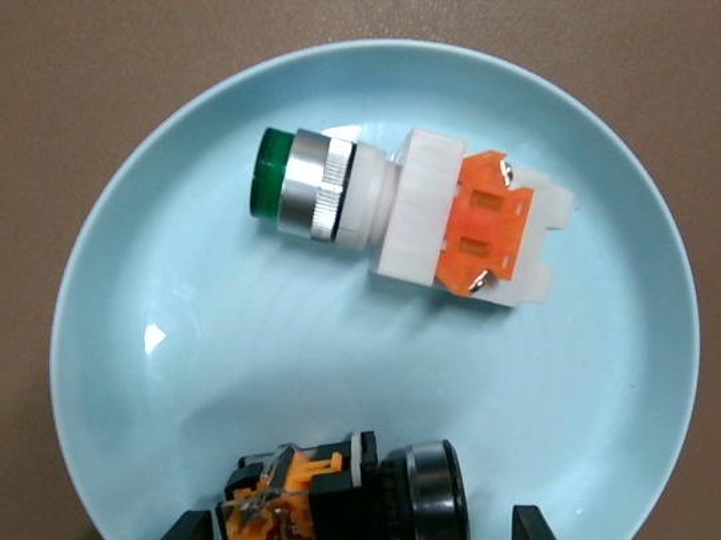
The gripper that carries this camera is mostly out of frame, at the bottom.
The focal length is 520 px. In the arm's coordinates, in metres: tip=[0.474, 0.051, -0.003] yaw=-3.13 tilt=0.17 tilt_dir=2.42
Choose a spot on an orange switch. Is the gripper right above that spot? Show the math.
Orange switch: at (347, 522)
Spot straight below the gripper: (366, 519)
Error right in the picture: about -0.007 m
Error up in the picture: about 0.014 m
Picture right, in the arm's axes = (cos(yaw), sin(yaw)) = (cos(-3.13), sin(-3.13)) = (-1.000, -0.012)
Picture up, in the arm's axes = (-sin(yaw), cos(yaw)) = (0.012, -1.000)
Move = error right * picture right + error up * picture up = -0.007 * (-1.000, -0.012) + 0.014 * (0.012, -1.000) = (0.007, -0.014) m
New position = tip + move = (0.474, 0.051) + (0.007, -0.014) = (0.481, 0.037) m
Distance to move = sqrt(0.007^2 + (-0.014)^2) = 0.016 m
Lined up (within 0.02 m)? 0.016 < 0.02, so yes
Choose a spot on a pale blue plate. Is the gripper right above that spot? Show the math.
Pale blue plate: at (607, 399)
Spot straight below the gripper: (366, 519)
Error right in the picture: about 0.081 m
Error up in the picture: about 0.033 m
Picture right, in the arm's axes = (cos(yaw), sin(yaw)) = (cos(-3.13), sin(-3.13)) = (-1.000, -0.012)
Picture up, in the arm's axes = (-sin(yaw), cos(yaw)) = (0.012, -1.000)
Move = error right * picture right + error up * picture up = 0.081 * (-1.000, -0.012) + 0.033 * (0.012, -1.000) = (-0.081, -0.034) m
New position = tip + move = (0.474, 0.051) + (-0.081, -0.034) = (0.393, 0.017) m
Distance to move = sqrt((-0.081)^2 + (-0.034)^2) = 0.088 m
Lined up (within 0.02 m)? 0.088 >= 0.02, so no
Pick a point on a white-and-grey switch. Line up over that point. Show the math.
White-and-grey switch: at (407, 220)
Spot straight below the gripper: (366, 519)
Error right in the picture: about 0.011 m
Error up in the picture: about 0.094 m
Picture right, in the arm's axes = (cos(yaw), sin(yaw)) = (cos(-3.13), sin(-3.13)) = (-1.000, -0.012)
Picture up, in the arm's axes = (-sin(yaw), cos(yaw)) = (0.012, -1.000)
Move = error right * picture right + error up * picture up = 0.011 * (-1.000, -0.012) + 0.094 * (0.012, -1.000) = (-0.010, -0.094) m
New position = tip + move = (0.474, 0.051) + (-0.010, -0.094) = (0.464, -0.043) m
Distance to move = sqrt((-0.010)^2 + (-0.094)^2) = 0.095 m
Lined up to begin with (within 0.02 m)? 0.095 >= 0.02, so no
